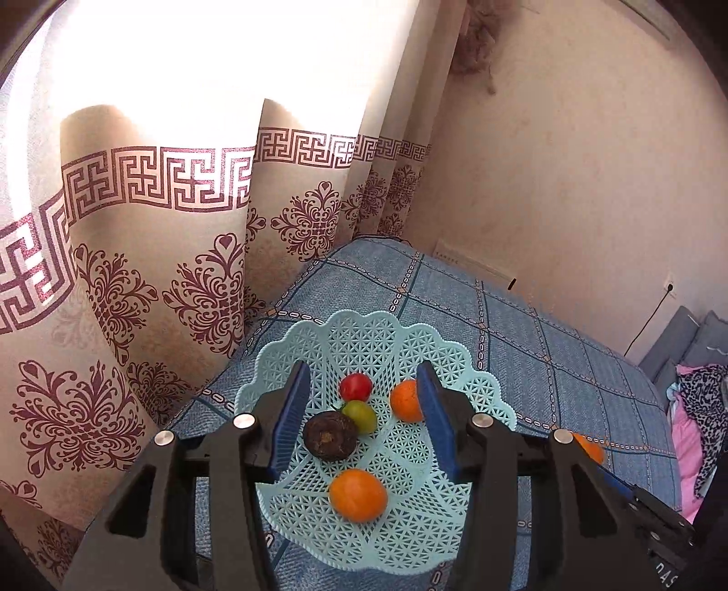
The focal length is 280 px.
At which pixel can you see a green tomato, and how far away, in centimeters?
[362, 416], 20.7 centimeters

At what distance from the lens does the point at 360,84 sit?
31.5 centimetres

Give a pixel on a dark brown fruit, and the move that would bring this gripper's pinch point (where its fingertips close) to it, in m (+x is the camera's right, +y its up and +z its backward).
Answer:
(330, 435), offset (-0.022, -0.065, -0.055)

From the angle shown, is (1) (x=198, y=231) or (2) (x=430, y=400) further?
(1) (x=198, y=231)

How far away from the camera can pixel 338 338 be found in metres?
0.253

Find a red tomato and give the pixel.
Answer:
(356, 387)

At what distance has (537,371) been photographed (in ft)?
1.104

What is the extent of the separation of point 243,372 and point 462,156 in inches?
45.56

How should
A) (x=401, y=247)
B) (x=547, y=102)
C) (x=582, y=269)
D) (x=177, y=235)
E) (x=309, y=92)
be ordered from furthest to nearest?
(x=582, y=269)
(x=547, y=102)
(x=401, y=247)
(x=309, y=92)
(x=177, y=235)

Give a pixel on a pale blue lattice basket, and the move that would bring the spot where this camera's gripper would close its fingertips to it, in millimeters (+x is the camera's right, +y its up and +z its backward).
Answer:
(455, 359), offset (92, -25, -127)

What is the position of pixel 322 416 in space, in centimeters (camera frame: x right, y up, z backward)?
(-2.8, -8.8, -19.5)

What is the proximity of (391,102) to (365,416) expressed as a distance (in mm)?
562

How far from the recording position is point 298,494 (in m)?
0.153

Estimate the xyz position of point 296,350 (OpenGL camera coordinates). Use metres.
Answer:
(-0.053, -0.043, -0.224)

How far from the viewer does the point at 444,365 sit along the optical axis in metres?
0.262

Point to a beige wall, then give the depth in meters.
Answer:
(569, 182), 0.885 meters

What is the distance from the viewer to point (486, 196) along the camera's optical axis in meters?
1.071

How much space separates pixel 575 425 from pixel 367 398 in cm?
30.3

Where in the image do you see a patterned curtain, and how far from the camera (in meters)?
(137, 273), 0.208 meters

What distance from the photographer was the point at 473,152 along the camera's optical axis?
3.253 ft

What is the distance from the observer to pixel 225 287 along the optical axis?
234mm

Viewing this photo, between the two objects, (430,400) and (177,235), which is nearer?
(430,400)

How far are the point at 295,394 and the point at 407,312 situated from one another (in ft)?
0.927
